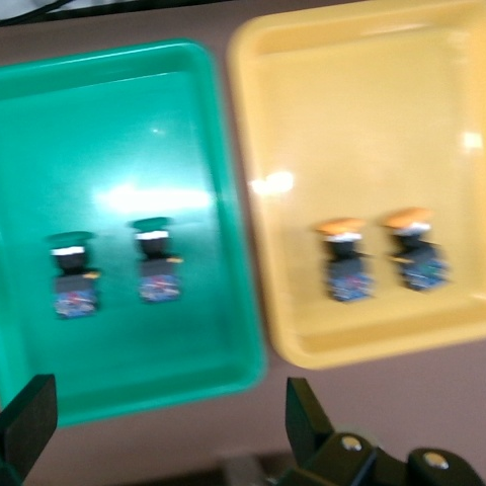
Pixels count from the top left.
The alignment correction needed for the tray near (93,142) in the gripper's frame is 9.1 centimeters to the left and 13.3 centimeters up.
The tray near (93,142) lies ahead of the gripper tips, along the gripper axis, by 23.2 centimeters.
